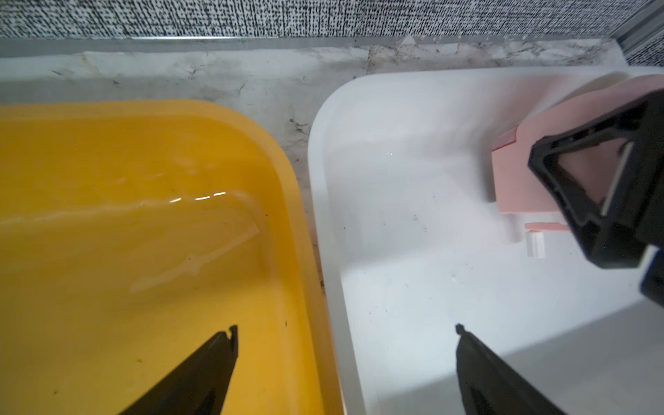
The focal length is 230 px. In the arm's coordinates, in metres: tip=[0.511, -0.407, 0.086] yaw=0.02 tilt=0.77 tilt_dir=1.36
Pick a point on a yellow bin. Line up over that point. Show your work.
Yellow bin: at (155, 245)
Where the gripper would land: (339, 342)
Gap right in the image ≈ -0.106 m
Gap up in the image ≈ 0.043 m
Image right, in the arm's axes = (cos(yaw), sin(yaw)) = (cos(0.02), sin(0.02)) = (1.000, 0.020)
Image up, in the arm's axes = (-sin(yaw), cos(yaw)) = (-0.020, 1.000)
Move = gap right · image right + gap up · image up = -0.106 · (1.000, 0.020) + 0.043 · (-0.020, 1.000) = (-0.107, 0.041) m
New position = tip + move = (0.511, -0.407) + (-0.107, 0.041) = (0.404, -0.366) m
Distance to move = √((-0.107)² + 0.041²) = 0.115 m
Lined up to begin with (within 0.02 m)? 0.115 ≥ 0.02, so no
